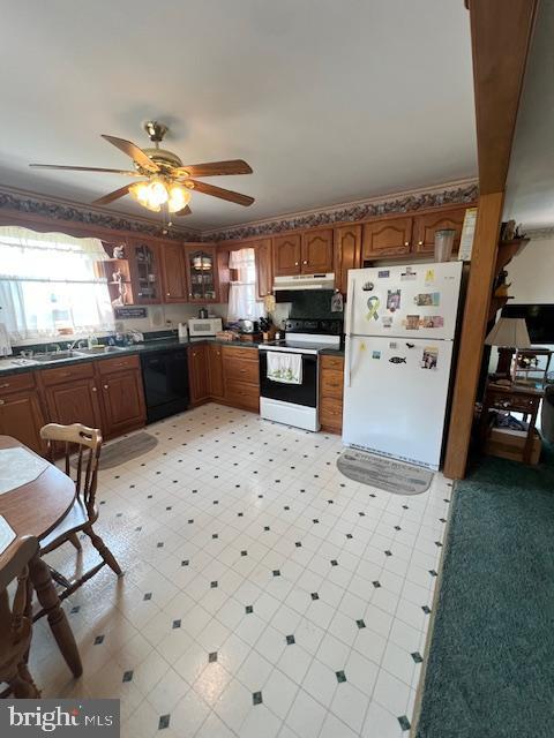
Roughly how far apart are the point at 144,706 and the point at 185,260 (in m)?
4.14

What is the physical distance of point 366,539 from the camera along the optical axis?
1892 mm

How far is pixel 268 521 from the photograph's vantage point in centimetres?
204

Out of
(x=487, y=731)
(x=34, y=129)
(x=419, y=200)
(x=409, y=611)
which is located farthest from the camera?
(x=419, y=200)

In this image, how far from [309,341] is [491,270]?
1.94 meters

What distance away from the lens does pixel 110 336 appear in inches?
141

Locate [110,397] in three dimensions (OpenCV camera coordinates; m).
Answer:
(-1.74, 0.30, 3.14)

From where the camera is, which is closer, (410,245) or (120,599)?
(120,599)

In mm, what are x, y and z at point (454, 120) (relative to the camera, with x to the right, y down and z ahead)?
(1036, -1455, 1758)

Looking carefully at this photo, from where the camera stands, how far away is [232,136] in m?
1.92

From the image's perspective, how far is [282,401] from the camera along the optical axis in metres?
3.51

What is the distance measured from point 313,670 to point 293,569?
0.47 m

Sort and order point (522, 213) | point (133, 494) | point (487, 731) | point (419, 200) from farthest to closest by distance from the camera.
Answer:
point (522, 213) > point (419, 200) > point (133, 494) > point (487, 731)

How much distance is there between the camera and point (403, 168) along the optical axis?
2.41 meters

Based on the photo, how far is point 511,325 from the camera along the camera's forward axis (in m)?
2.49

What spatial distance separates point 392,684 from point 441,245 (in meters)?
2.56

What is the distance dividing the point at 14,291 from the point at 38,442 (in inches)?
57.6

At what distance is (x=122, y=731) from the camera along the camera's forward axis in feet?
3.51

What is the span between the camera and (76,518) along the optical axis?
4.85ft

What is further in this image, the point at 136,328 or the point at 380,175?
the point at 136,328

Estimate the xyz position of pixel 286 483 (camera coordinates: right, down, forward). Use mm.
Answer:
(80, 939, 2457)

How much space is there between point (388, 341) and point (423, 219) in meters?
1.28

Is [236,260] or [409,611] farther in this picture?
[236,260]
